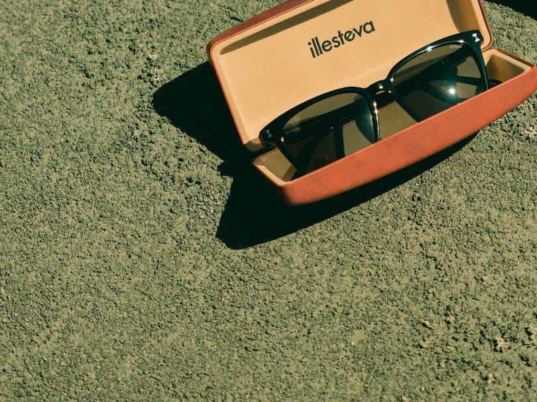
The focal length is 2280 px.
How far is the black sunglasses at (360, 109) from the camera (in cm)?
127.6
